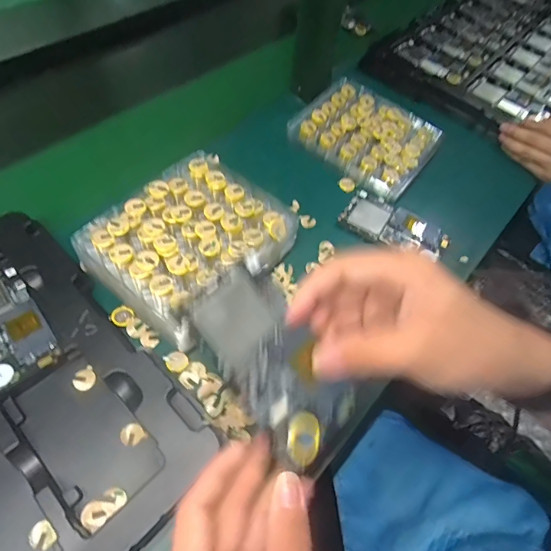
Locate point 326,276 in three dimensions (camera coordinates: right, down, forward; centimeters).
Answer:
(3.2, 0.0, 25.0)

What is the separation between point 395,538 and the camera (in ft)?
1.37

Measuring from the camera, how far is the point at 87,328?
35.5 centimetres

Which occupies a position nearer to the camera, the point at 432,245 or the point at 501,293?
the point at 432,245

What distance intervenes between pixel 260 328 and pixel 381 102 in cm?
45.3

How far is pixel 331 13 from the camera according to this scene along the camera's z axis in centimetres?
50.3

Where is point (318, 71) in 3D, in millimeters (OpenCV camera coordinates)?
(59, -285, 554)

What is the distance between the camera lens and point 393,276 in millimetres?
246

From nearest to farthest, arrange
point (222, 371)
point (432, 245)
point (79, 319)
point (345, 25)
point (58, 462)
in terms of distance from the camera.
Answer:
point (222, 371) < point (58, 462) < point (79, 319) < point (432, 245) < point (345, 25)

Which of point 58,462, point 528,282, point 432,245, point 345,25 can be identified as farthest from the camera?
point 345,25

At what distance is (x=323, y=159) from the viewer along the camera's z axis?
532mm

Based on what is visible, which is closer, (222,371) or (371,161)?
(222,371)

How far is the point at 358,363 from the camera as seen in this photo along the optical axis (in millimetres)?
250

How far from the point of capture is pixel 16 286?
37.8cm

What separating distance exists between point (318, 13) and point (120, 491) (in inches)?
21.80

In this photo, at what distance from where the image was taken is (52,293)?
0.37 meters

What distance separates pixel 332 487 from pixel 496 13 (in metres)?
0.93

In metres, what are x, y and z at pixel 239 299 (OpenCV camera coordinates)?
(-0.022, 0.015, 0.246)

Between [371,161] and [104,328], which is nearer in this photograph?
[104,328]

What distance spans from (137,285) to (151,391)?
3.60 inches

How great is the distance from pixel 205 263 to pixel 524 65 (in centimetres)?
68.9

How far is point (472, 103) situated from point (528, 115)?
0.320ft

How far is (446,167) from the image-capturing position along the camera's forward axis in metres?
0.68
